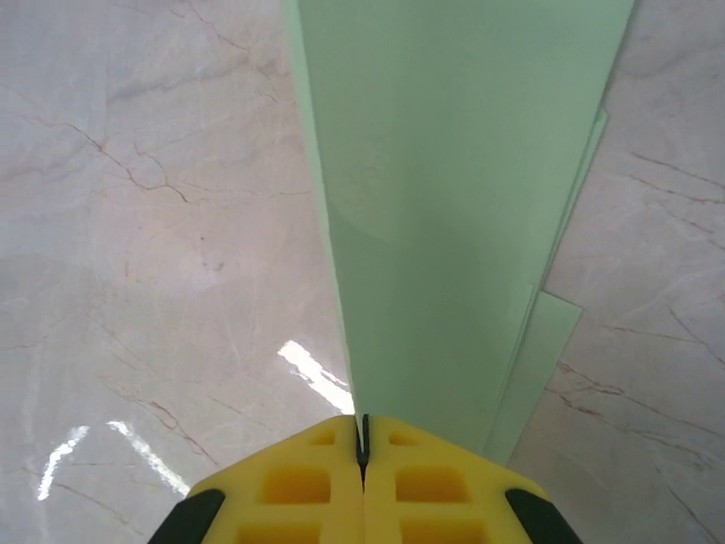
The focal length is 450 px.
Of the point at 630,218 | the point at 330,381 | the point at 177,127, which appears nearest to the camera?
the point at 630,218

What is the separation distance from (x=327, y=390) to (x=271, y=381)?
0.018 metres

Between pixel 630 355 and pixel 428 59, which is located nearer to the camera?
pixel 630 355

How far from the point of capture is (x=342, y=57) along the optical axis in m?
0.121

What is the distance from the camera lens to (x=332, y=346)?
0.116 meters

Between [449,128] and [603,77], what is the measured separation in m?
0.033

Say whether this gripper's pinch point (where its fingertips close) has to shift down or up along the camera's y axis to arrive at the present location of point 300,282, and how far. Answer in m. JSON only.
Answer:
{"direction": "up", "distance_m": 0.033}

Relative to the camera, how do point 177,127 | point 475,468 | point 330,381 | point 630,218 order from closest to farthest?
point 475,468
point 630,218
point 330,381
point 177,127

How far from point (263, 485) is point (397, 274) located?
0.058 metres

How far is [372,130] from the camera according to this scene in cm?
11.5

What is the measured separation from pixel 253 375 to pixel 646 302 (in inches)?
3.85

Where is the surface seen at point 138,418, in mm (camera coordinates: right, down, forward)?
(-72, 48, 145)

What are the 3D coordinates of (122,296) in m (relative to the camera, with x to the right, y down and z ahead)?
(-0.081, 0.008, 0.153)

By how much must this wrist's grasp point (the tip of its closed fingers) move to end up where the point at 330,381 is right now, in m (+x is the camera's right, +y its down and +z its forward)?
(-0.008, -0.007, 0.023)

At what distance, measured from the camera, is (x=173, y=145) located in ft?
0.486

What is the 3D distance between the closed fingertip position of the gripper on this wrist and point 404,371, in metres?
0.020

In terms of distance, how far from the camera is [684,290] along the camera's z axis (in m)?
0.084

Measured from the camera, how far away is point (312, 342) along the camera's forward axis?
119 millimetres

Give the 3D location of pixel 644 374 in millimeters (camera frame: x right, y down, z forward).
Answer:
(56, 20, 86)

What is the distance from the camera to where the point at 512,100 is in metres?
0.098

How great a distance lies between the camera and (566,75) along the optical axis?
94 millimetres

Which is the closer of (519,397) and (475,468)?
(475,468)

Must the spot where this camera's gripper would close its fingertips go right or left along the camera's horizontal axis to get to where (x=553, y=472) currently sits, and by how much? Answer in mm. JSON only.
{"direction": "right", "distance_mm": 39}

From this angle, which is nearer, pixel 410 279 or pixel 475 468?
pixel 475 468

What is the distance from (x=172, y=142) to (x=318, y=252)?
7.0 centimetres

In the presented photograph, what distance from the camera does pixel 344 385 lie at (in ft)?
0.373

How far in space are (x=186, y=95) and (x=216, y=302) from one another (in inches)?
2.78
